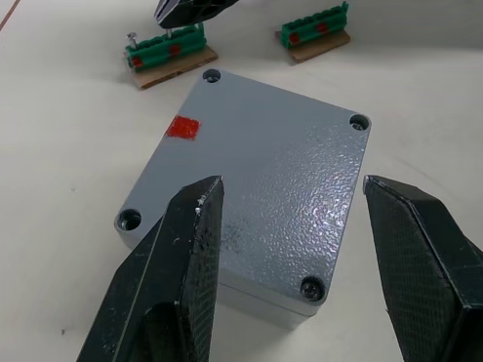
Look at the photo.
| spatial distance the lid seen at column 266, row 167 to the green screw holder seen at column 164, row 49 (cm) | 12.2 |
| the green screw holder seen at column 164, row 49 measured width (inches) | 0.6 |
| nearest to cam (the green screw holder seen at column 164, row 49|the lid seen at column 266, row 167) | lid |
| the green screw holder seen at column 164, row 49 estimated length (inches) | 1.9 |
